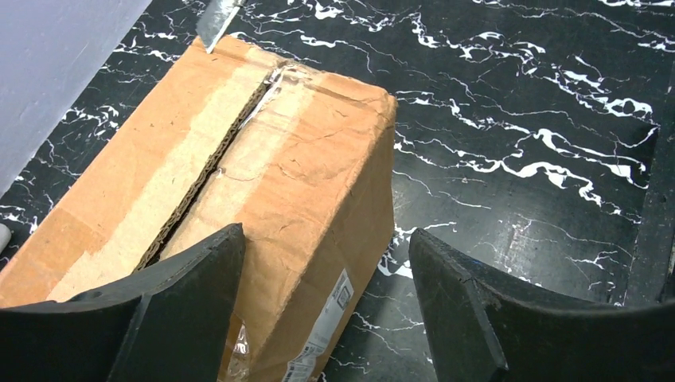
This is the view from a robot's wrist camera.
Compute the depth of point (x=83, y=132) in camera coordinates. Tell me briefly.
46.9 cm from the camera.

Estimate the true distance between point (x=83, y=132) and point (x=482, y=141). Answer in a sentence.
They're about 51.7 cm apart.

Point (x=18, y=26) and point (x=550, y=116): distance? Tell me briefly.
63.4 cm or so.

